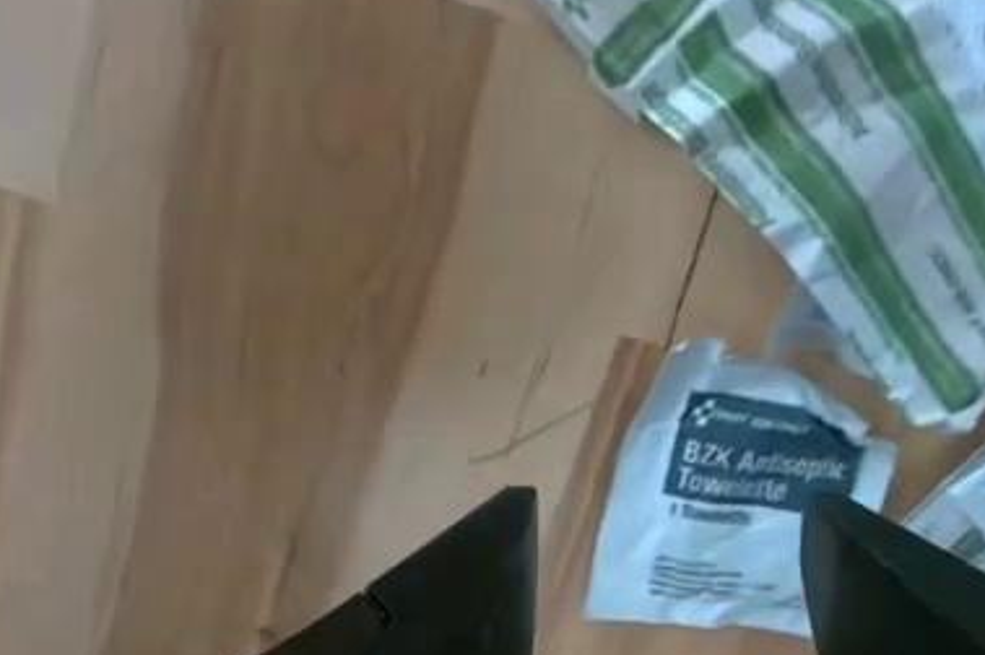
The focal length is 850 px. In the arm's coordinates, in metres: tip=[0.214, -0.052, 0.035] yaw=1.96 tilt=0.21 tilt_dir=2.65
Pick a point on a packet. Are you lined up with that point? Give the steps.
Packet: at (744, 443)
Where the gripper would land: (623, 461)
Gap right in the image ≈ 0.022 m
Gap up in the image ≈ 0.003 m
Image right, in the arm's axes = (cos(yaw), sin(yaw)) = (cos(1.96), sin(1.96)) = (-0.379, 0.925)
Image up, in the arm's axes = (-sin(yaw), cos(yaw)) = (-0.925, -0.379)
Move = gap right · image right + gap up · image up = 0.022 · (-0.379, 0.925) + 0.003 · (-0.925, -0.379) = (-0.011, 0.019) m
New position = tip + move = (0.214, -0.052) + (-0.011, 0.019) = (0.203, -0.033) m
Length of the move = √((-0.011)² + 0.019²) = 0.022 m
Lined up (within 0.02 m)? 0.022 ≥ 0.02, so no
